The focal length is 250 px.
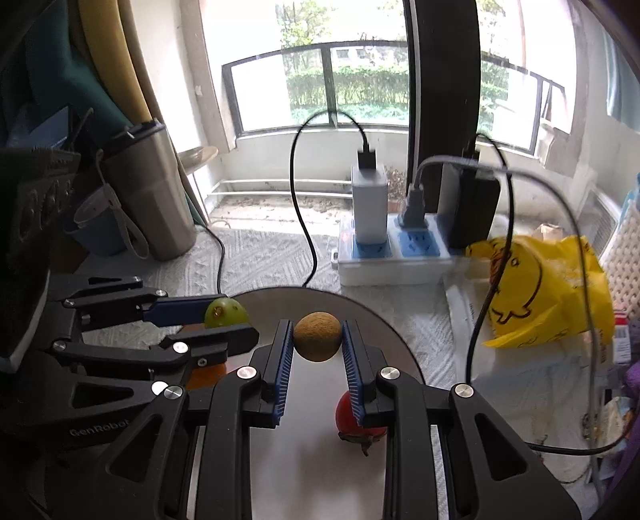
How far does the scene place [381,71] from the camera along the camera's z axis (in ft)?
3.914

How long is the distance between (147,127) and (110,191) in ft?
0.251

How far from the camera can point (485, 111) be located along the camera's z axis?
1.145 meters

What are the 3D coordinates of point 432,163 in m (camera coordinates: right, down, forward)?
(0.087, -0.074, 0.161)

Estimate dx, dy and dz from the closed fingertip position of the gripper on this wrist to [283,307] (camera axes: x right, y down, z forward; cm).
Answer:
(-2.5, -0.3, 4.4)

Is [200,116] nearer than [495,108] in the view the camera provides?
No

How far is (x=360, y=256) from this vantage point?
0.197 m

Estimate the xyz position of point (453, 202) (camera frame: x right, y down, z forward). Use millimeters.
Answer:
(103, -44, 161)

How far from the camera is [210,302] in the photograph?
14.2 centimetres

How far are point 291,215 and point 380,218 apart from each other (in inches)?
58.91

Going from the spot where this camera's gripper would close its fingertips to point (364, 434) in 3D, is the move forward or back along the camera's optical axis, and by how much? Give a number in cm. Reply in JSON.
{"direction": "back", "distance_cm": 3.1}

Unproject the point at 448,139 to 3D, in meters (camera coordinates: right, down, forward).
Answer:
(0.137, -0.127, 0.207)

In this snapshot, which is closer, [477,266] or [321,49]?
[477,266]

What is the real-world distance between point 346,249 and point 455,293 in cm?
9.8

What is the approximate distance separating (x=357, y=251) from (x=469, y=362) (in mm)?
125

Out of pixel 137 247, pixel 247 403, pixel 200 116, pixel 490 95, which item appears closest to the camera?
pixel 247 403

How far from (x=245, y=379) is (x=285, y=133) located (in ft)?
5.759

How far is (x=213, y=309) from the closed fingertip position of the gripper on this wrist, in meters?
0.061

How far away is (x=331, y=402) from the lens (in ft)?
0.437

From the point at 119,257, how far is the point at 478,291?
0.441m

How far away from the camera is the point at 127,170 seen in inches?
6.98

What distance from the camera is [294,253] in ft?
0.824

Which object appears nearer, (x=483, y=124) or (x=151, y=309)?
(x=151, y=309)

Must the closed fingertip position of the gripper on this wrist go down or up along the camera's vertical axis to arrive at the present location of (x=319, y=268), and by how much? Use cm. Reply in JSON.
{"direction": "up", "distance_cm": 3.0}

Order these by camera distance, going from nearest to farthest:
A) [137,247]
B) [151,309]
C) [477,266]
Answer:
1. [151,309]
2. [477,266]
3. [137,247]

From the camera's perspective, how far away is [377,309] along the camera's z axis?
7.36 inches

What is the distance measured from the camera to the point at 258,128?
5.453ft
